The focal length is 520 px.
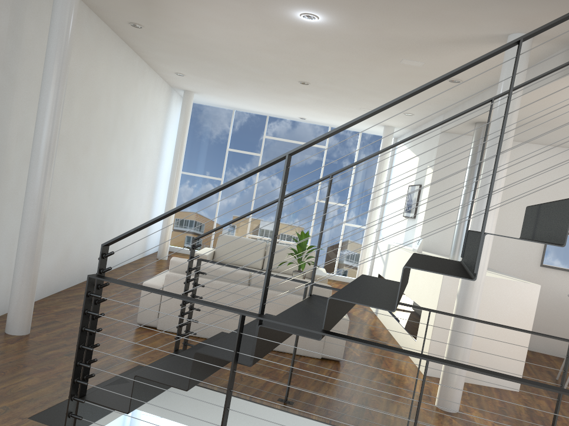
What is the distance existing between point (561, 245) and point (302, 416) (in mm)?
1750

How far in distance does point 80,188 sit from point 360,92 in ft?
9.77

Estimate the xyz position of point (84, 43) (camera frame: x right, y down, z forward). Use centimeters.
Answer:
(-163, -138, 428)

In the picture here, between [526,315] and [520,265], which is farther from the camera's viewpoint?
[520,265]

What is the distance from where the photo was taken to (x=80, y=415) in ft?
7.34

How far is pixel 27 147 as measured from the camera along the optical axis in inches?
143

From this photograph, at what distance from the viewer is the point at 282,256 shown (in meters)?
6.62

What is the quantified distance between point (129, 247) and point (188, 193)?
2033 mm

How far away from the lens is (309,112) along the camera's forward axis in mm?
7382

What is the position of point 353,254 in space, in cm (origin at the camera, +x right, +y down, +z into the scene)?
(112, 67, 845)

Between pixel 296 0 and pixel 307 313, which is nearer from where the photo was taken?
pixel 307 313

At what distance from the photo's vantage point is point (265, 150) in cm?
840

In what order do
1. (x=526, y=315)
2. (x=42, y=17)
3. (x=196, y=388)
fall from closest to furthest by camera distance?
(x=196, y=388)
(x=42, y=17)
(x=526, y=315)

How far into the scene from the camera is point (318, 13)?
3.50 metres

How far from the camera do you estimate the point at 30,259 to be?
3293 millimetres

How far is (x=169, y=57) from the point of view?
5503 millimetres

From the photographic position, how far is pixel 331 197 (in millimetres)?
8423

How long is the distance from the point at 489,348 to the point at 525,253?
2.04 m

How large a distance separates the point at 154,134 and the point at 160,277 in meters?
3.07

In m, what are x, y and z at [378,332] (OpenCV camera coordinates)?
(0.94, 1.20, 5.19)

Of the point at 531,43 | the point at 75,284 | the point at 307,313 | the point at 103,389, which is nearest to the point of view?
the point at 103,389

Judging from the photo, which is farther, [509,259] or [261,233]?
[261,233]

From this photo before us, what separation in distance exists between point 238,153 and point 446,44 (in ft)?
16.7
